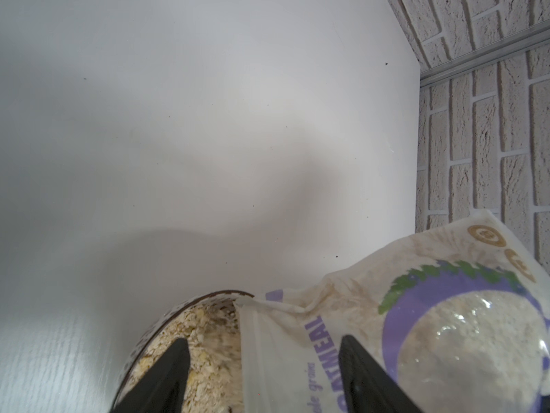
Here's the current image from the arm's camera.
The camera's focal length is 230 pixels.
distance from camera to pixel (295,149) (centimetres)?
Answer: The depth is 27.0 cm.
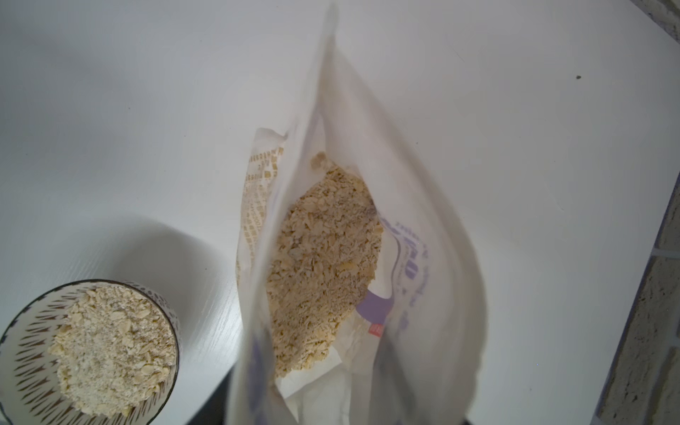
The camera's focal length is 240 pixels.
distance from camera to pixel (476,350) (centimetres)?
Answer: The depth is 29.4 cm.
